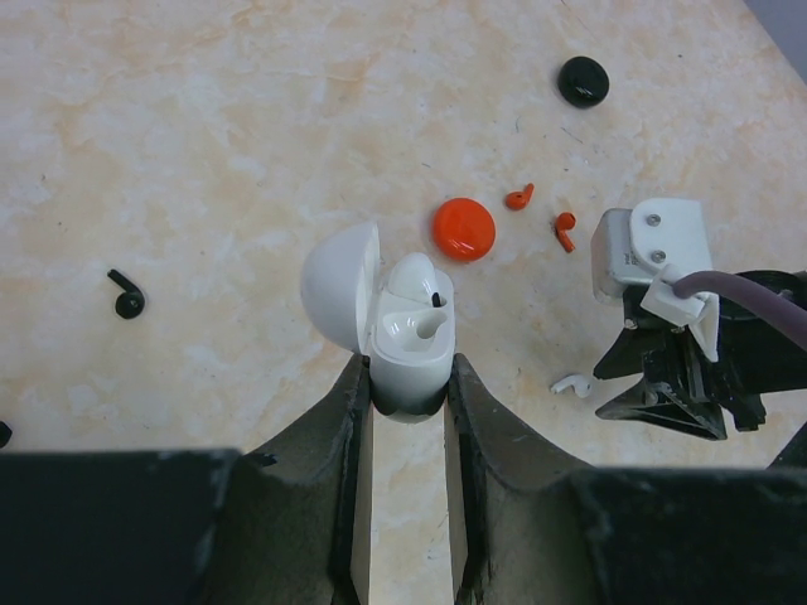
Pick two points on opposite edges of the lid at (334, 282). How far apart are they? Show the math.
Actual size ≈ 1.8 cm
Endpoints: (301, 277), (373, 289)
Size in the image = √((373 - 301)² + (289 - 277)²) = 73 px
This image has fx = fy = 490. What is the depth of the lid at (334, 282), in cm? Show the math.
Depth = focal length × actual size / size in the image = 490 × 1.8 / 73 = 12.1 cm
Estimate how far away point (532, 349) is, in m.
0.37
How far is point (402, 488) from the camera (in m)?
0.32
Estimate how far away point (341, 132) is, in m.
0.37
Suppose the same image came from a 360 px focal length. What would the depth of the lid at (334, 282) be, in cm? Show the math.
Depth = focal length × actual size / size in the image = 360 × 1.8 / 73 = 8.9 cm
